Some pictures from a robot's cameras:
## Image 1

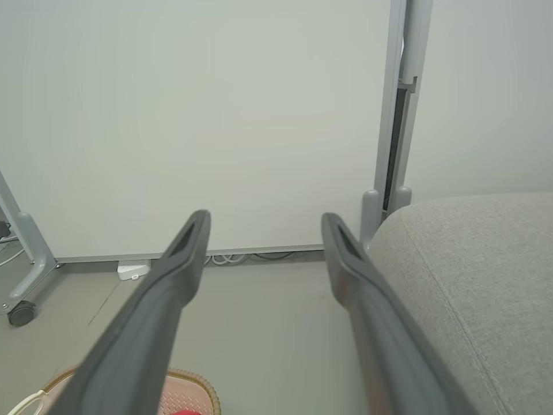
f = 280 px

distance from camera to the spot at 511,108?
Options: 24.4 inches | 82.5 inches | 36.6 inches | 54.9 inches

24.4 inches

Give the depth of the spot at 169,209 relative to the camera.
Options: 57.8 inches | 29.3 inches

29.3 inches

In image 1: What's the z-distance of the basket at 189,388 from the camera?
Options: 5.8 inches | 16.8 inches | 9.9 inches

16.8 inches

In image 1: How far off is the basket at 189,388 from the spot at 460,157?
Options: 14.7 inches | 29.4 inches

29.4 inches

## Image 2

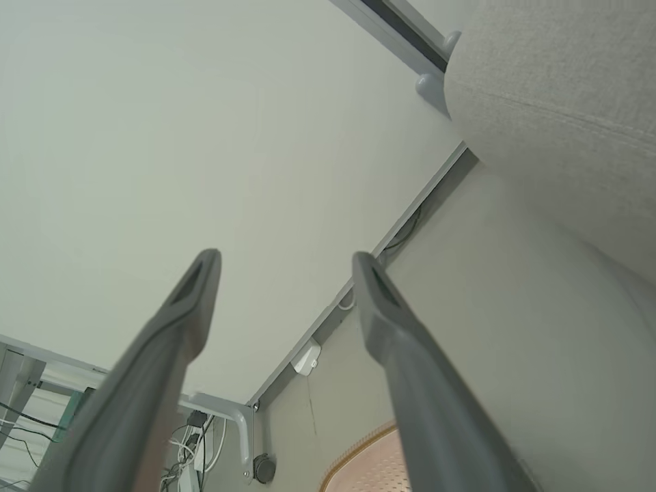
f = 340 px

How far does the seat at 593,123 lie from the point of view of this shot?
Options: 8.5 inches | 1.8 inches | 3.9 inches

8.5 inches

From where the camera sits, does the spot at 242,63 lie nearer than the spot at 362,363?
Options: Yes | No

Yes

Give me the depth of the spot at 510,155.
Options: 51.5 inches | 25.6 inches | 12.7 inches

12.7 inches

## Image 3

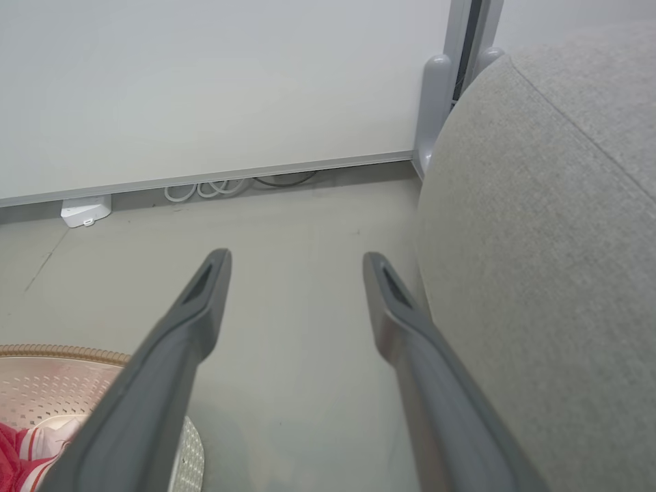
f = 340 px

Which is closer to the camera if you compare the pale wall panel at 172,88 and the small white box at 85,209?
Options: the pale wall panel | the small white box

the pale wall panel

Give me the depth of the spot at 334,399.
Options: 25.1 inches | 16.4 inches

16.4 inches

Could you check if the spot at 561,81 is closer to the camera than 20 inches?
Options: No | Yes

Yes

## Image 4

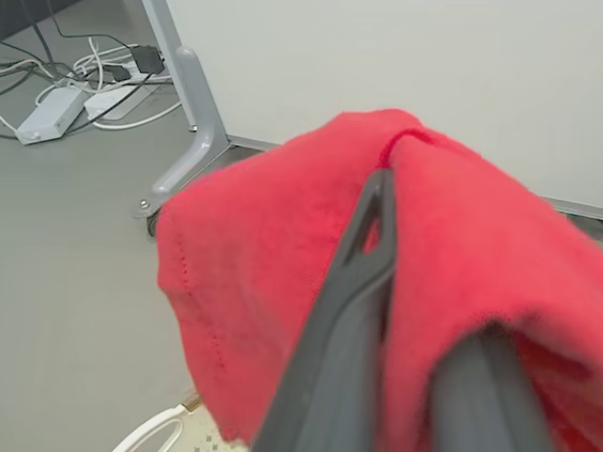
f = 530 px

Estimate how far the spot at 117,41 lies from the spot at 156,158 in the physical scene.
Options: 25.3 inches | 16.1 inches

25.3 inches

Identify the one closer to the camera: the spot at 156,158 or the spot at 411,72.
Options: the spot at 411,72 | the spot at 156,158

the spot at 411,72

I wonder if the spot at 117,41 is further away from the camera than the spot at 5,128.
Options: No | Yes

Yes

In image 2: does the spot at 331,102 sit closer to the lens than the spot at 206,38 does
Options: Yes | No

No

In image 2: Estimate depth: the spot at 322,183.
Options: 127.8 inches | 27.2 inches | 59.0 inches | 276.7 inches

27.2 inches

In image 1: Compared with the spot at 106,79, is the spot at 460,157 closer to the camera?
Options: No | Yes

No

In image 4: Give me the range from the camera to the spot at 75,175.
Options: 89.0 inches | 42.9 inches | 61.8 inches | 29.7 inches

42.9 inches

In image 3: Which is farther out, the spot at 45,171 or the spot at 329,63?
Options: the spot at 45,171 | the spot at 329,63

the spot at 45,171

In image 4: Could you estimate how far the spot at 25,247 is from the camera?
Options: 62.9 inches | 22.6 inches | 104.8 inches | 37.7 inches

37.7 inches

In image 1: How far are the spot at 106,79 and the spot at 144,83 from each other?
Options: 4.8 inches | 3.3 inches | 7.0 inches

3.3 inches

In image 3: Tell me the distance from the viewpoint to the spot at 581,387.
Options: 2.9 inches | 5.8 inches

5.8 inches

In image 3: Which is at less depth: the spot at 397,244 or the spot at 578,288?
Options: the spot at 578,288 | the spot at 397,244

the spot at 578,288

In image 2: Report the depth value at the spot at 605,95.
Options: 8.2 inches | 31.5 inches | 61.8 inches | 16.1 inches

8.2 inches

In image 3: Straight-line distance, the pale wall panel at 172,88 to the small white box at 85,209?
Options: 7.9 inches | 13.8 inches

13.8 inches

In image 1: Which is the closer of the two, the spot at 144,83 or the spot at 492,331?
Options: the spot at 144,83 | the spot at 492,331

the spot at 492,331

